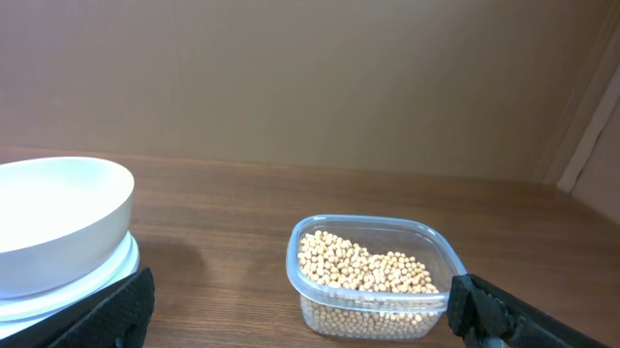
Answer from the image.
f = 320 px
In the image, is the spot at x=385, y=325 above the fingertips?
no
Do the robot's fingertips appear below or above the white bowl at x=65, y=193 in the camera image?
below
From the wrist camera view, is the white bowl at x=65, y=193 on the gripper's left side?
yes
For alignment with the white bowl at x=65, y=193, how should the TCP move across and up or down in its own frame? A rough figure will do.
left: 0.27 m and down: 0.09 m
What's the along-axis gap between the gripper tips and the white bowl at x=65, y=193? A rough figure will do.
0.23 m
